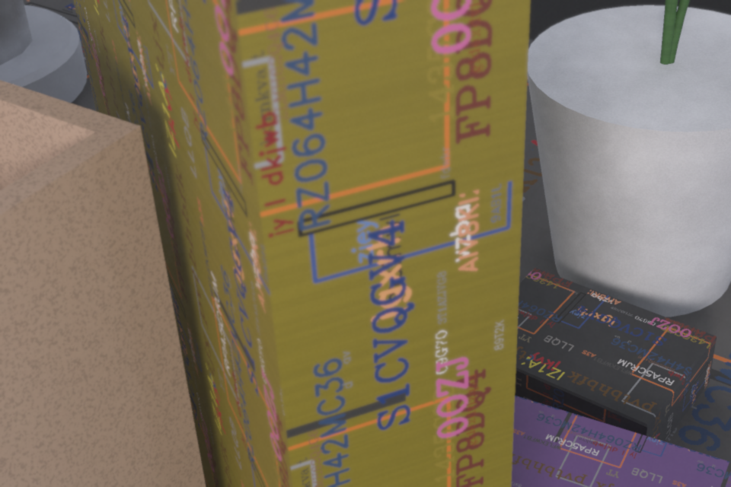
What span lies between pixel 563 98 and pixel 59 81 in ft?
1.182

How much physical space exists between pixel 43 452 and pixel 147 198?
0.209ft

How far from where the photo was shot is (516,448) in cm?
41.2

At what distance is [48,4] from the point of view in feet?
2.870

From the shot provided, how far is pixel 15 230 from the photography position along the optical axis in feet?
0.786

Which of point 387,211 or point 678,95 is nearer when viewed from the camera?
point 387,211

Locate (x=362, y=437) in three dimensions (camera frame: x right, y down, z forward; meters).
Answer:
(-0.001, 0.041, 0.244)

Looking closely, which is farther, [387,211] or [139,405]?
[139,405]

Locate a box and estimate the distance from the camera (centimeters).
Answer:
[607, 357], 47.9 centimeters

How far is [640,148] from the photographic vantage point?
0.473 metres

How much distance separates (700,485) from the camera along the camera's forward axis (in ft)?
1.293

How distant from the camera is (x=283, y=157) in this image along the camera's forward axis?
0.199 metres

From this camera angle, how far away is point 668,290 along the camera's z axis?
0.528 meters

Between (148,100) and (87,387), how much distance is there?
75 millimetres

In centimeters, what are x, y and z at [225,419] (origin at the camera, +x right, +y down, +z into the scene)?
(-3.8, 4.8, 31.5)

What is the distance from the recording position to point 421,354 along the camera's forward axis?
0.237 metres

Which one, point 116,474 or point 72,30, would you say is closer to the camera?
point 116,474

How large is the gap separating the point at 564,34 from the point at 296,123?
0.367 metres
